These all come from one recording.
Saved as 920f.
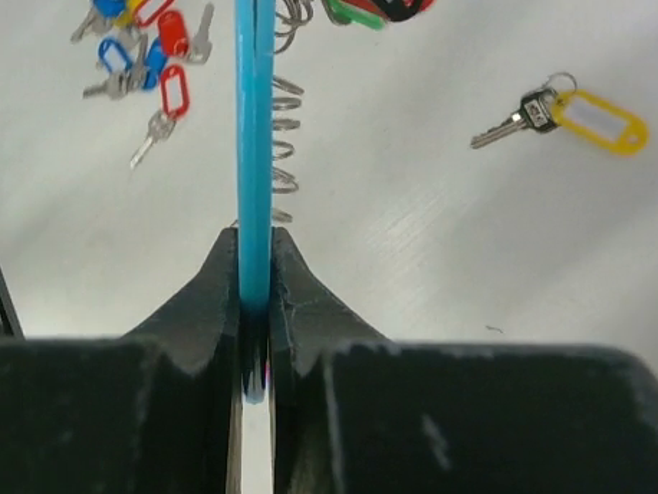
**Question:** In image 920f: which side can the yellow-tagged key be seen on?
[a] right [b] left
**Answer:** a

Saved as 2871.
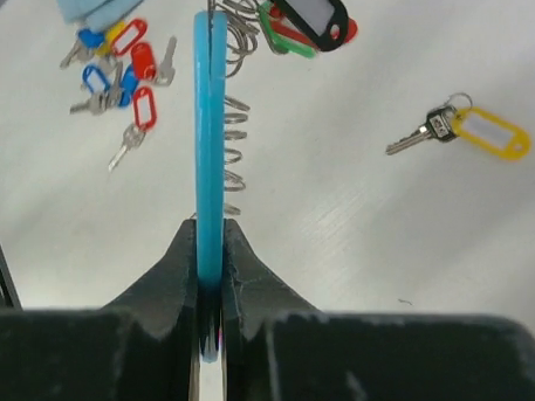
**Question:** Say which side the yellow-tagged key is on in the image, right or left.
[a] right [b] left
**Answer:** a

